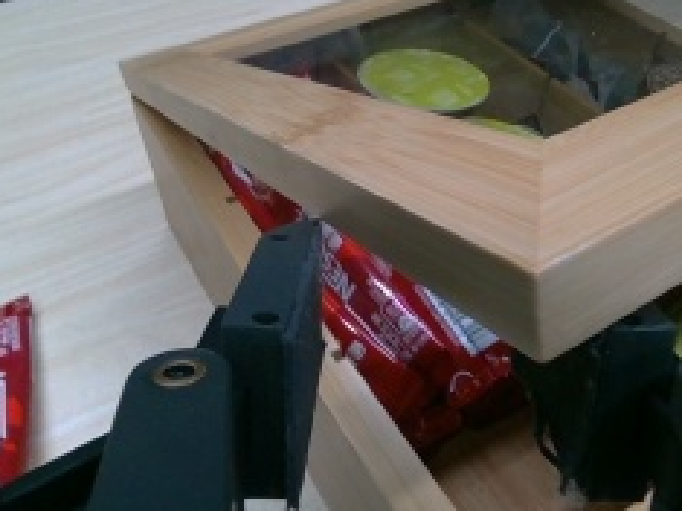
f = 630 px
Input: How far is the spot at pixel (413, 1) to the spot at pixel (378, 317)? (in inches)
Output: 6.6 in
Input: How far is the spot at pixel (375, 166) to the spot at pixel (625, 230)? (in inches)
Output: 1.4 in
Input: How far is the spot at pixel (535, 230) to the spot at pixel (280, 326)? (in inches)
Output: 1.2 in
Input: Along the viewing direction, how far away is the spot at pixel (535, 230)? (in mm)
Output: 68 mm
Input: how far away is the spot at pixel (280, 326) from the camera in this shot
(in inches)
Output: 2.9 in
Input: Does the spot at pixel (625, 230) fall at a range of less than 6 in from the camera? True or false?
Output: True
